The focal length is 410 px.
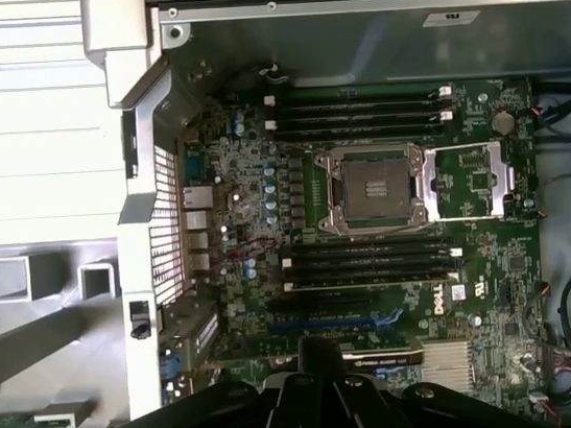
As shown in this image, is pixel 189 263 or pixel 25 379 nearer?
pixel 189 263

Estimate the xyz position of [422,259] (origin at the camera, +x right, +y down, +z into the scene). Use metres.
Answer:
(0.118, 0.039, 0.354)

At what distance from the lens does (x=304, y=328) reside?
35.6 cm

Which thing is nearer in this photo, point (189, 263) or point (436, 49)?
point (436, 49)

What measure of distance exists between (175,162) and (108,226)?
0.376 feet

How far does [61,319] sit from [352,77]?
32.2 cm

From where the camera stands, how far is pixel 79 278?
0.337 meters

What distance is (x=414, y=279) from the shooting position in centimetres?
35.5

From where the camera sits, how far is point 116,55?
211 millimetres

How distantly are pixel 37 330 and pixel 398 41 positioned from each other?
0.339 meters

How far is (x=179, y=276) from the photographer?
0.306m

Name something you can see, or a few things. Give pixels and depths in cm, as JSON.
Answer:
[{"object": "load plate", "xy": [471, 175], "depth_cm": 35.9}, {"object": "socket", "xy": [375, 187], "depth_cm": 35.6}]

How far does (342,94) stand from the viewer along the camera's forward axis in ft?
1.175

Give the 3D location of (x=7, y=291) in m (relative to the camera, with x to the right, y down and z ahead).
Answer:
(-0.255, 0.071, 0.374)

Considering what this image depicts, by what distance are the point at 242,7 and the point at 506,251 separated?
0.296m

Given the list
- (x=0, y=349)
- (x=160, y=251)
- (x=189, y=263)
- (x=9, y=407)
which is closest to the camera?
(x=160, y=251)

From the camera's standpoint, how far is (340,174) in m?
0.356

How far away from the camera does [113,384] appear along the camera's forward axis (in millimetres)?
375
